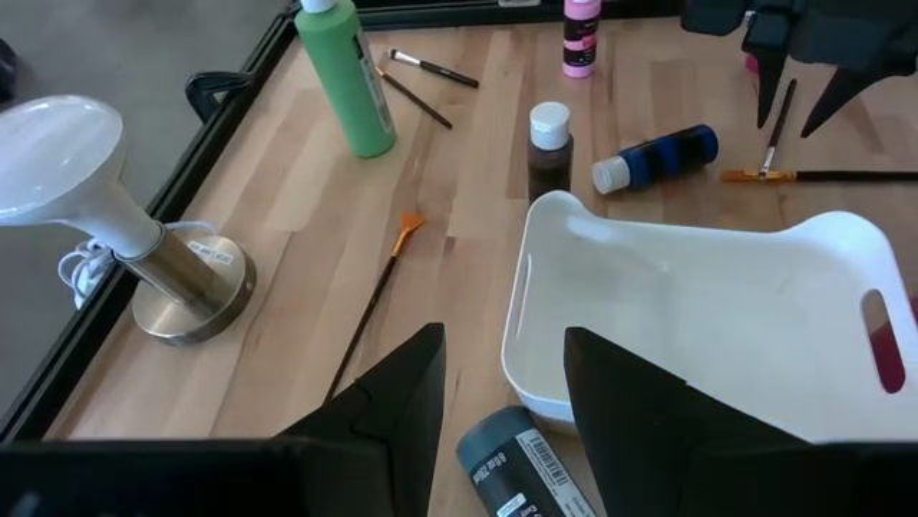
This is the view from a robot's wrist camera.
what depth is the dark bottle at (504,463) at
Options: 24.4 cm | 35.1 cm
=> 24.4 cm
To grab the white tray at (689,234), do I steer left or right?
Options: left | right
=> right
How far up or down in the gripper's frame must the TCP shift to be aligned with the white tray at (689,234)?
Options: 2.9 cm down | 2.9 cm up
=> 2.9 cm down
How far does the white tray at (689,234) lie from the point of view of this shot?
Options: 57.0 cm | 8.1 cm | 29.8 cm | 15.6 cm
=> 29.8 cm
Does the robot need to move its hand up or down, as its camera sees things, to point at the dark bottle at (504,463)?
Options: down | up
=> down
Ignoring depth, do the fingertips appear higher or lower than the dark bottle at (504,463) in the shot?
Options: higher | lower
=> higher
